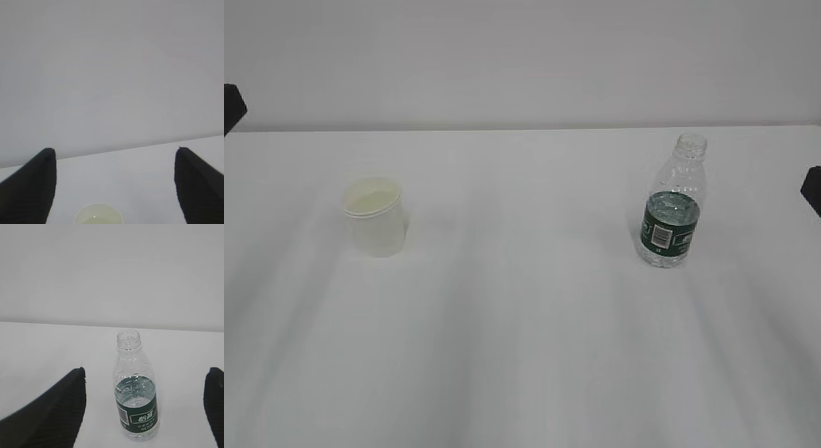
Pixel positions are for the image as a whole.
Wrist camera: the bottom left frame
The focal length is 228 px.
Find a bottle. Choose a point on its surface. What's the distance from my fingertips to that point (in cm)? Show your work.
Where the fingertips would meet: pixel (143, 375), depth ≈ 12.1 cm
Bottle: pixel (135, 387), depth ≈ 29.8 cm
Forward = object depth - fingertip depth = 29.8 - 12.1 = 17.7 cm
Right of the fingertips ≈ -1.2 cm
Down from the fingertips ≈ 5.3 cm
Total distance = sqrt(forward^2 + right^2 + down^2) = sqrt(17.7^2 + (-1.2)^2 + 5.3^2) = 18.5 cm
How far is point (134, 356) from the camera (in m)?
0.289
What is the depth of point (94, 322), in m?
0.669
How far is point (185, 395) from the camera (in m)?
0.418
